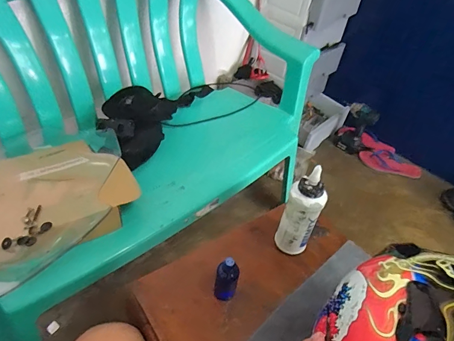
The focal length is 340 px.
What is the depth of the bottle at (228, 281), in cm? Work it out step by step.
Opposite edges: (231, 257), (222, 300)
Physical size ≈ 7.2 cm
Size in pixels = √((231 − 222)² + (300 − 257)²) = 44 px
Distance = focal length × physical size / size in pixels = 340 × 7.2 / 44 = 55.6 cm
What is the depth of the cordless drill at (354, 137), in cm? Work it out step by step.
Opposite edges: (369, 106), (347, 152)
Physical size ≈ 24.1 cm
Size in pixels = √((369 − 347)² + (152 − 106)²) = 51 px
Distance = focal length × physical size / size in pixels = 340 × 24.1 / 51 = 160.7 cm
